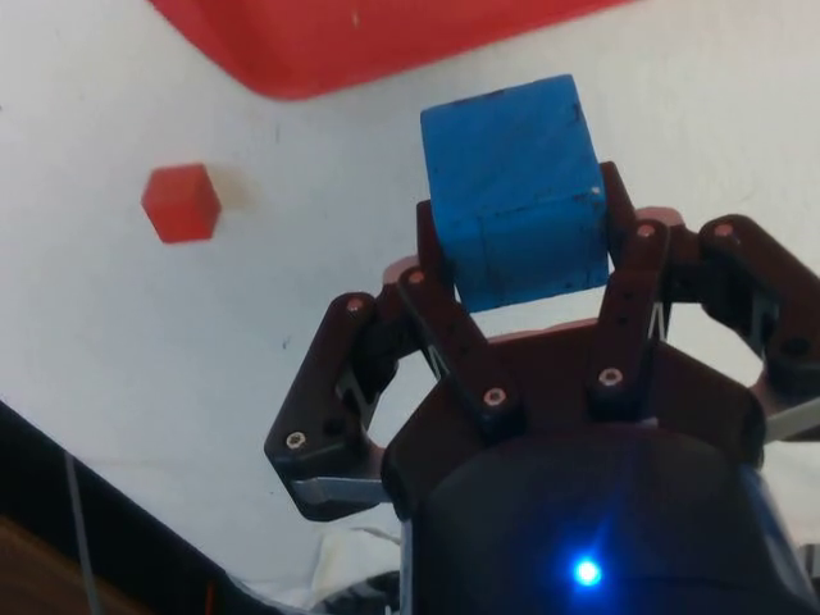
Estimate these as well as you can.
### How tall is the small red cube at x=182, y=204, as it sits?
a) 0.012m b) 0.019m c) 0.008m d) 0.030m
d

